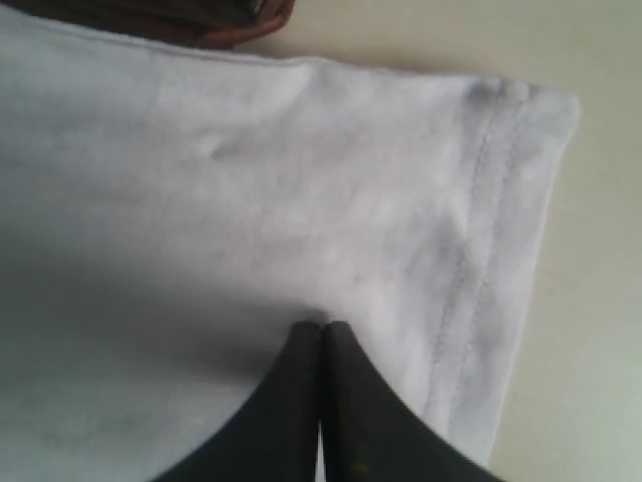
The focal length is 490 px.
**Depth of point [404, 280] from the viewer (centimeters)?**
12.8

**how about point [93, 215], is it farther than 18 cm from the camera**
No

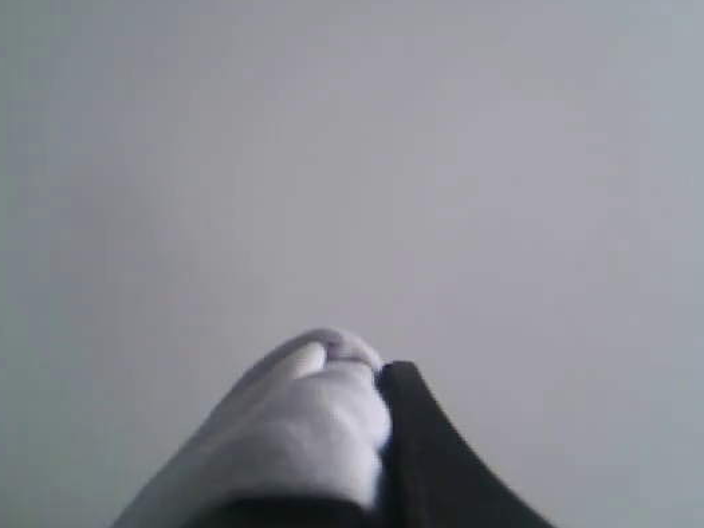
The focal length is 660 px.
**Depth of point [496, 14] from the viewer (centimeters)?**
38.8

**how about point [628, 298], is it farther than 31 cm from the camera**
Yes

